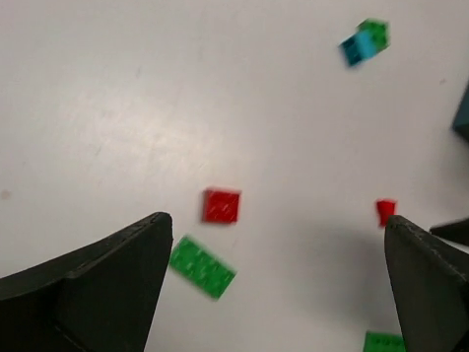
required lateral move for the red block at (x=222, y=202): left
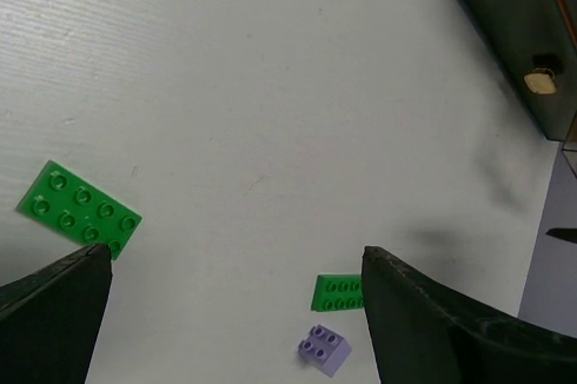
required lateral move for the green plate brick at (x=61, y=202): left
